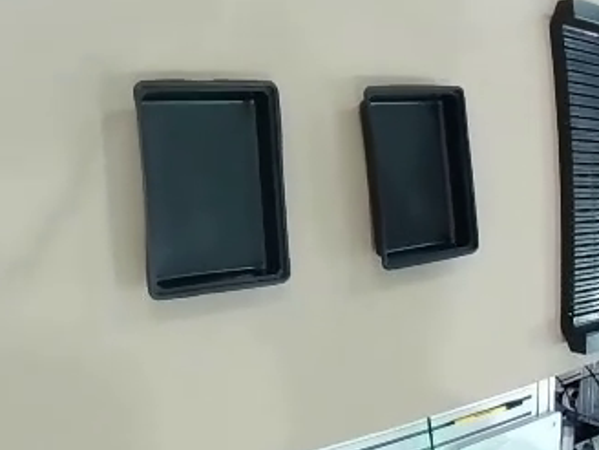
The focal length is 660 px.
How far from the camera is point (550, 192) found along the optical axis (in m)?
0.842

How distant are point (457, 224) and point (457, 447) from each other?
15.83 inches

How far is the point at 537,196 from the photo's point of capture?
2.727 feet

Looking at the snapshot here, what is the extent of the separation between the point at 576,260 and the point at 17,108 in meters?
0.711

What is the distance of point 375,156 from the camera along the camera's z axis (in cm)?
67.1

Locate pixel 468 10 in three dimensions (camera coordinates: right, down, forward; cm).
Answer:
(20.9, -26.6, 76.8)

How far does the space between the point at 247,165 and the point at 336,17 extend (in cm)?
19.3

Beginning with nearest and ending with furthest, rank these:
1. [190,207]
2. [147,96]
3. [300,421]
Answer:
[147,96] → [190,207] → [300,421]

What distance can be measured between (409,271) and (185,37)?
349 millimetres

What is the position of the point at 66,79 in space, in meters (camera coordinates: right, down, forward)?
(-0.201, -0.130, 0.543)

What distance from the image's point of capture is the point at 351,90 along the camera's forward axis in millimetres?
686

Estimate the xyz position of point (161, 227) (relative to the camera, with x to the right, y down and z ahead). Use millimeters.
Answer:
(-125, 1, 588)

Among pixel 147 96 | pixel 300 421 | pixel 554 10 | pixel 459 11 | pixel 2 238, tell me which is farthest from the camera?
pixel 554 10

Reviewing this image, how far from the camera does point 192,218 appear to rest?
0.603m

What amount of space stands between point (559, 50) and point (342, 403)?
550 mm

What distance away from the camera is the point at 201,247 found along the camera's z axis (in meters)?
0.607

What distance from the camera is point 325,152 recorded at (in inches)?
26.46

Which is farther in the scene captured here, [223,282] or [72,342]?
[223,282]

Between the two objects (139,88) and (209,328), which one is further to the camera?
(209,328)

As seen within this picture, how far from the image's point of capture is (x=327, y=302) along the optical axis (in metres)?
0.676

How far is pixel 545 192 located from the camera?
838 mm

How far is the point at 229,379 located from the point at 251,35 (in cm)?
33.7

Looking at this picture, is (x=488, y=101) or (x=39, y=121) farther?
(x=488, y=101)
